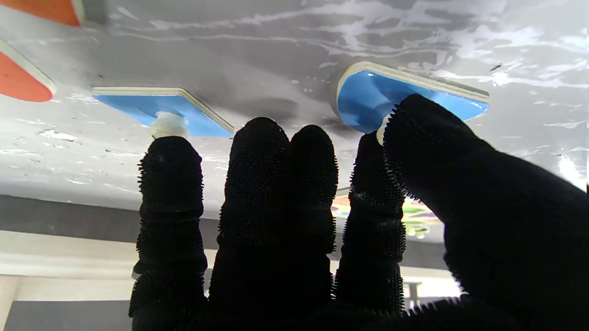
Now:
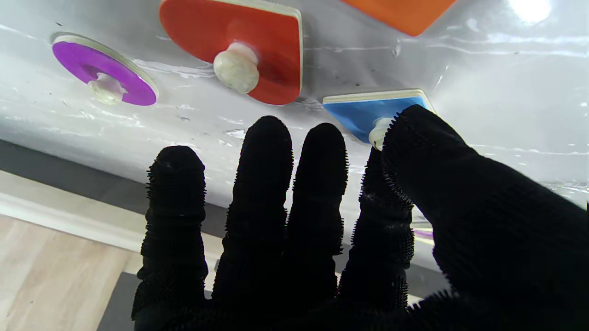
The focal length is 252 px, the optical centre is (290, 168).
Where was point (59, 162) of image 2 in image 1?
out of view
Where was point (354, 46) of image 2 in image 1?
[51, 37]
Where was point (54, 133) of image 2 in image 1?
out of view
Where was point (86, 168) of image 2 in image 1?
out of view
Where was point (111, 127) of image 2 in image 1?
out of view
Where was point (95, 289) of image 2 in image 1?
out of view
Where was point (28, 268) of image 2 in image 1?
out of view
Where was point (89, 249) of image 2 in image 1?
out of view
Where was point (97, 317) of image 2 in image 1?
out of view
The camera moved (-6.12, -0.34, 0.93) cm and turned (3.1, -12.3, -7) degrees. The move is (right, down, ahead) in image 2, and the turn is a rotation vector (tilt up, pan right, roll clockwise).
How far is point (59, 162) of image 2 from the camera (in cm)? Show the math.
Match in image 1: out of view, so can't triangulate
Estimated depth ≈ 42.4 cm
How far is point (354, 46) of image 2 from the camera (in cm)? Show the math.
Match in image 1: (51, 37)
Lens distortion: small
Without the rotation = (51, 37) rotated by (-3.1, 12.3, 7) degrees = (155, 51)
Disparity in x = 155 − 354 = -199 px
Pixels from centre = 155 − 290 = -135 px
Depth = (focal length × move right − pixels from centre × move ahead) / disparity = (252 × (-6.12) − (-135) × 0.93) / (-199) = (-1542.24 − (-125.55)) / (-199) = -1416.69 / (-199) = 7.1 cm
